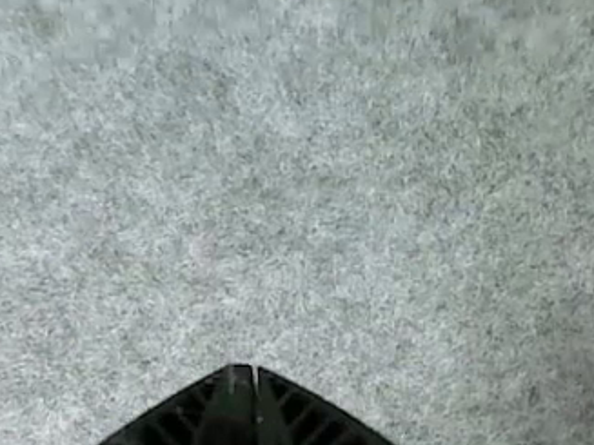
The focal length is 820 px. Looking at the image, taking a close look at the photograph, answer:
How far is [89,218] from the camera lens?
249 millimetres

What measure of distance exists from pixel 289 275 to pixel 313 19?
7.5 cm

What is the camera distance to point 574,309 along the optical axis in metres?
0.249

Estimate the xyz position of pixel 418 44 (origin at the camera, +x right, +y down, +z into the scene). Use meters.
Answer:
(0.034, -0.050, 0.235)

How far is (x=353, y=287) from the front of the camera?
0.251 m

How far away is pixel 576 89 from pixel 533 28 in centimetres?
2.1

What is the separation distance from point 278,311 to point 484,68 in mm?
93

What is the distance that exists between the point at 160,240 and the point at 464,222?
0.298ft

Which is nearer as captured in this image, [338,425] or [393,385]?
[338,425]

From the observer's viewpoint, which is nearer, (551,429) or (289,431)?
(289,431)

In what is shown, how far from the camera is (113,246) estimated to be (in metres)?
0.251

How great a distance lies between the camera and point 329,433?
113 mm

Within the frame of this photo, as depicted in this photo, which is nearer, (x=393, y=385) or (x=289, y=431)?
(x=289, y=431)

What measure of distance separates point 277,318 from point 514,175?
0.271ft

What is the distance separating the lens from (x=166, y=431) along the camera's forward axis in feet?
0.381

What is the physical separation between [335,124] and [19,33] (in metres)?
0.094

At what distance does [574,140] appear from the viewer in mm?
239

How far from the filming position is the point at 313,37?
235mm

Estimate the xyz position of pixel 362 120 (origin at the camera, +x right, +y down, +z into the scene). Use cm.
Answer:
(1.9, -2.9, 24.0)

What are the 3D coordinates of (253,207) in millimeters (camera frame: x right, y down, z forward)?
(-13, -4, 247)

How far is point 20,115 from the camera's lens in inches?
9.58
